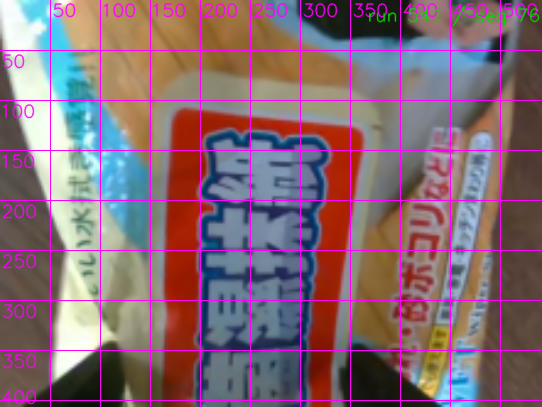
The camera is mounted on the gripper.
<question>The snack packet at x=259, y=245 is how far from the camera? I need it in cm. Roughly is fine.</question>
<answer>8cm</answer>
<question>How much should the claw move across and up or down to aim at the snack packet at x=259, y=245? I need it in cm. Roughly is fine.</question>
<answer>1cm to the right, then 3cm up</answer>
